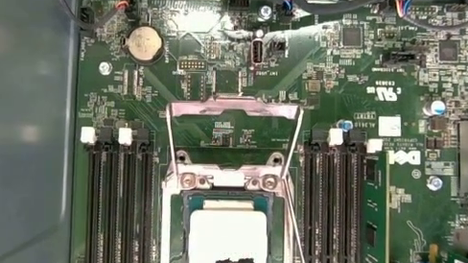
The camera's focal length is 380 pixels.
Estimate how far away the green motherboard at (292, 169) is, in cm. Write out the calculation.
Physical size ≈ 22.5 cm
Edges: (74, 163), (459, 174)
Size in pixels = sqrt((459 - 74)^2 + (174 - 163)^2) = 385 px
Depth = focal length * physical size / size in pixels = 380 * 22.5 / 385 = 22.2 cm
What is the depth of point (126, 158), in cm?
21.7
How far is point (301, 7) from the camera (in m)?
0.207
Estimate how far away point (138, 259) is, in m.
0.216
